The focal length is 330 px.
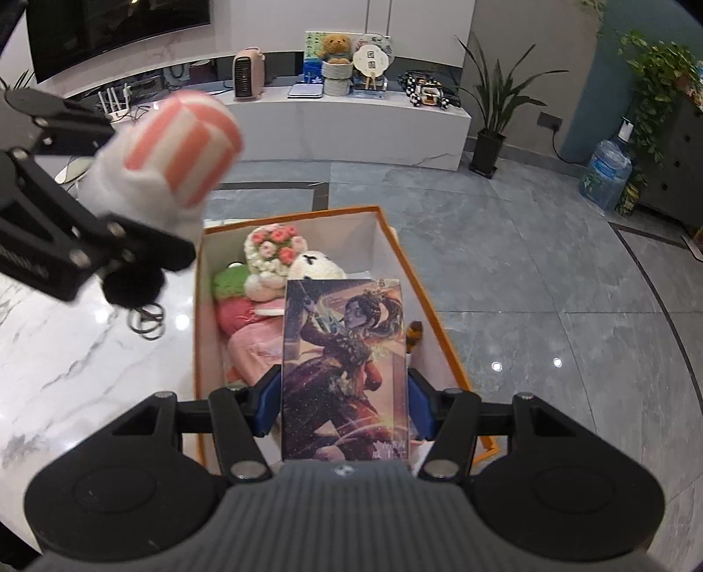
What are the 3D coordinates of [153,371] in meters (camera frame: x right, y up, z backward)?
(-0.235, -0.091, -0.345)

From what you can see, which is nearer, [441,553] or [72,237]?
[441,553]

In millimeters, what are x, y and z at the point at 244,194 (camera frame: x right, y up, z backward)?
(-418, 420, -1260)

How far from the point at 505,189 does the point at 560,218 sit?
321 millimetres

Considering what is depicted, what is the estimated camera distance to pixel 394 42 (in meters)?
1.198

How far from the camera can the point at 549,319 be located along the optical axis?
0.948m

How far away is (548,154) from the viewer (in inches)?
63.72

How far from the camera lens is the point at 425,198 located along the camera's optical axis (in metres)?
1.314

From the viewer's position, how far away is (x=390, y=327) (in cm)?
13.8

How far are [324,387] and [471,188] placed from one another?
1.516 m

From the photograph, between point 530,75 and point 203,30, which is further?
point 530,75

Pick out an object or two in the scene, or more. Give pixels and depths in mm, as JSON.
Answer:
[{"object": "open container", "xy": [343, 237], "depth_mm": 402}, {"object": "marble table", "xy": [88, 343], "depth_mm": 355}, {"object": "flower plush", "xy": [270, 246], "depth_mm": 320}, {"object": "striped plush", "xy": [184, 145], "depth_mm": 116}]

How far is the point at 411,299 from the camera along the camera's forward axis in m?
0.330

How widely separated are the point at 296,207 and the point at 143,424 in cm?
120.4

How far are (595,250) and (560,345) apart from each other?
70.5 centimetres

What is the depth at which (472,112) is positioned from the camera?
4.773 ft

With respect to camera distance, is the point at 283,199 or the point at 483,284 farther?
the point at 283,199

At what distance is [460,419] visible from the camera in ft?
0.264
